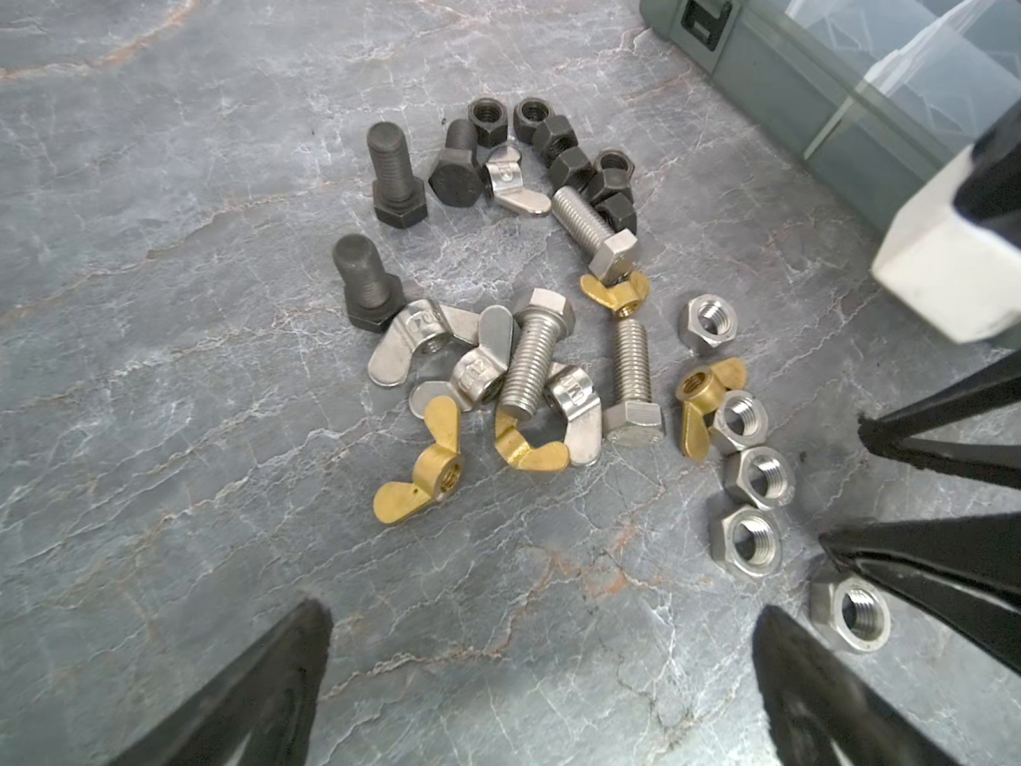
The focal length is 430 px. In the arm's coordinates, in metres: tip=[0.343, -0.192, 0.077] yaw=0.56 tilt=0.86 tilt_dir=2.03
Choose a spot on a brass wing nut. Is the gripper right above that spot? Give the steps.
Brass wing nut: pixel (702, 389)
Spot straight below the gripper: (512, 600)
Error right in the image ≈ 0.077 m
Error up in the image ≈ 0.076 m
Image right, in the arm's axes = (cos(yaw), sin(yaw)) = (cos(0.56), sin(0.56)) = (0.847, 0.531)
Image up, in the arm's axes = (-sin(yaw), cos(yaw)) = (-0.531, 0.847)
Move = error right · image right + error up · image up = 0.077 · (0.847, 0.531) + 0.076 · (-0.531, 0.847) = (0.025, 0.105) m
New position = tip + move = (0.343, -0.192) + (0.025, 0.105) = (0.368, -0.087) m
Length of the move = √(0.025² + 0.105²) = 0.108 m
Lined up (within 0.02 m)? 0.108 ≥ 0.02, so no
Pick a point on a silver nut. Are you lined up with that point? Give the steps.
Silver nut: pixel (847, 608)
Spot straight below the gripper: (512, 600)
Error right in the image ≈ 0.134 m
Error up in the image ≈ -0.003 m
Image right, in the arm's axes = (cos(yaw), sin(yaw)) = (cos(0.56), sin(0.56)) = (0.847, 0.531)
Image up, in the arm's axes = (-sin(yaw), cos(yaw)) = (-0.531, 0.847)
Move = error right · image right + error up · image up = 0.134 · (0.847, 0.531) + (-0.003) · (-0.531, 0.847) = (0.115, 0.069) m
New position = tip + move = (0.343, -0.192) + (0.115, 0.069) = (0.458, -0.123) m
Length of the move = √(0.115² + 0.069²) = 0.134 m
Lined up (within 0.02 m)? 0.134 ≥ 0.02, so no
